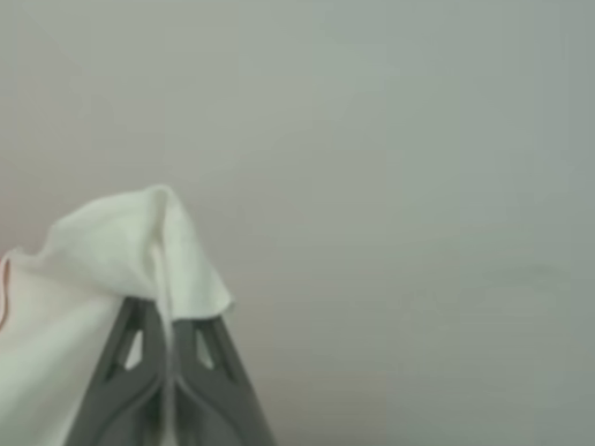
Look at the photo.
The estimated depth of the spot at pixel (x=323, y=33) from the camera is 261 mm.
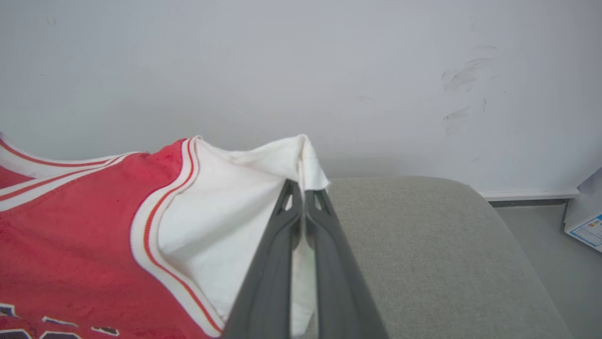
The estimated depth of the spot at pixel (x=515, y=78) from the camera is 429 mm.
